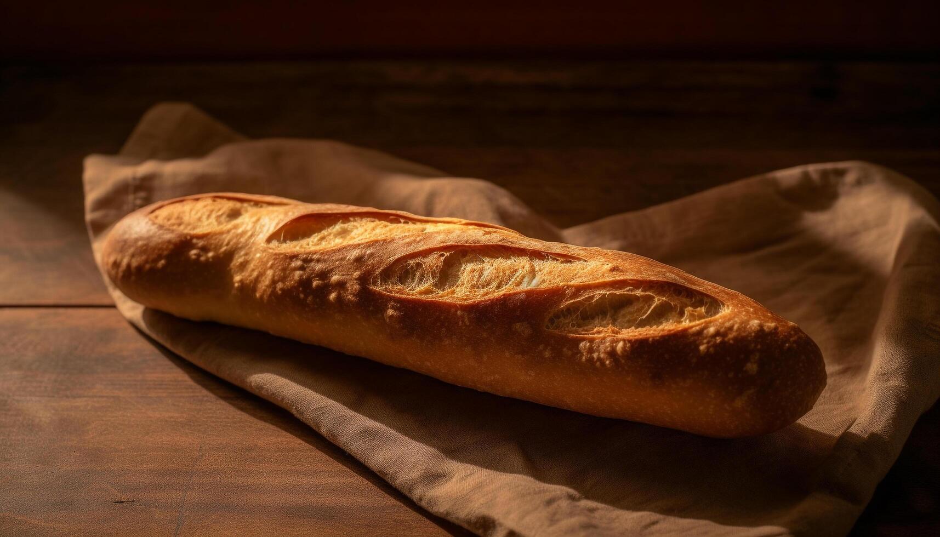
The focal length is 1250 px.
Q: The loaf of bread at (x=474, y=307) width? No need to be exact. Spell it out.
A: Eighty-four millimetres.
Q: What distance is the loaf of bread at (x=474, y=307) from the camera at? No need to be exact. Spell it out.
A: Six hundred forty-four millimetres.
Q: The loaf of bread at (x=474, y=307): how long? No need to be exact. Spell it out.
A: Three hundred eighty millimetres.
